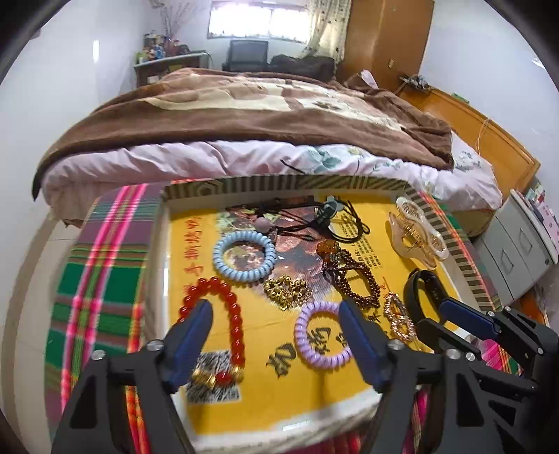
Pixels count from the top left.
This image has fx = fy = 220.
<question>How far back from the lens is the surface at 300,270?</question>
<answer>18.8 centimetres</answer>
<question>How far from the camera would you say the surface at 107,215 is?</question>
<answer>20.3 centimetres</answer>
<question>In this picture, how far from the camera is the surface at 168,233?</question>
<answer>19.7 centimetres</answer>
